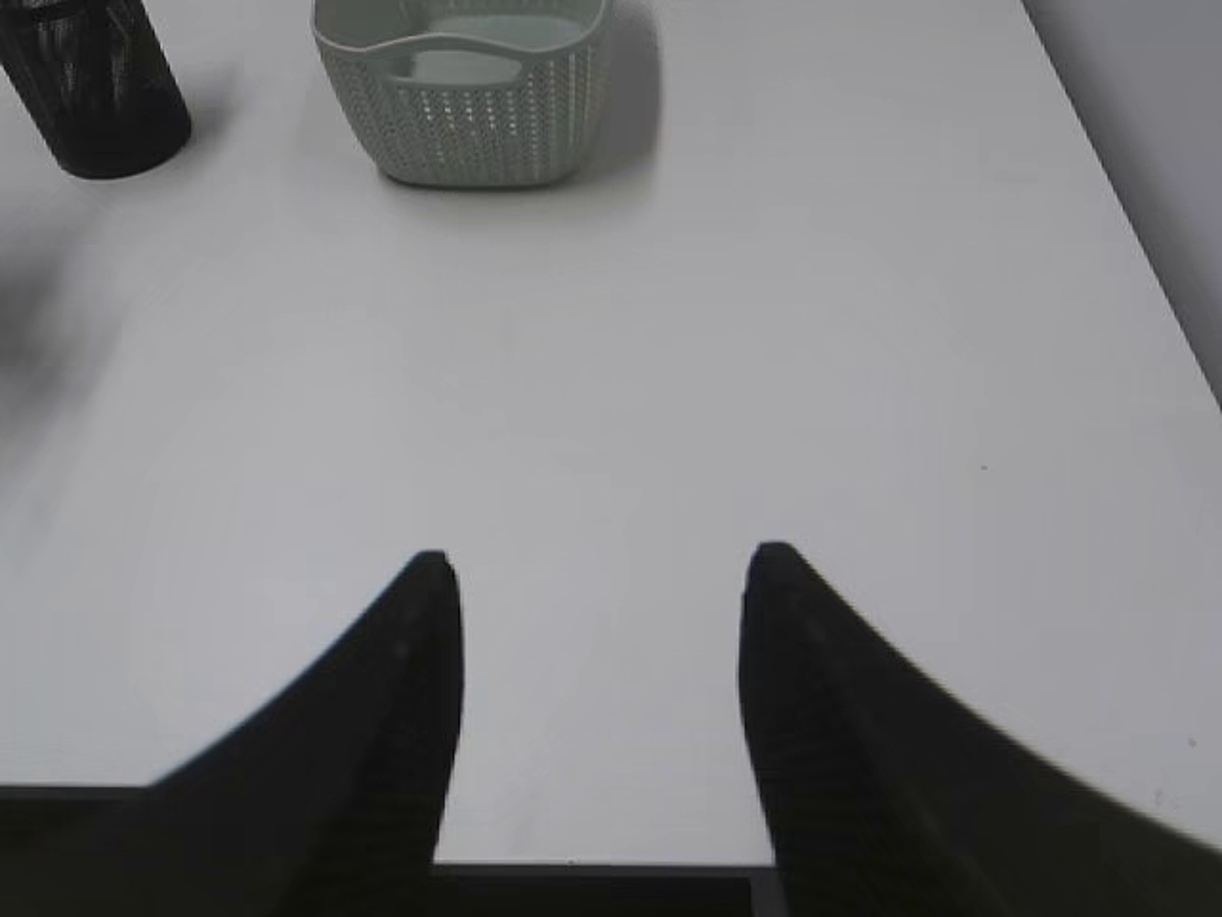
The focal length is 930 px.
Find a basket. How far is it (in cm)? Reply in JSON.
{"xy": [464, 94], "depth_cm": 45.6}
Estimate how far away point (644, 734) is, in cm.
32.1
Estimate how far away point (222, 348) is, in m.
0.441
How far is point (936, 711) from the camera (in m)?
0.082
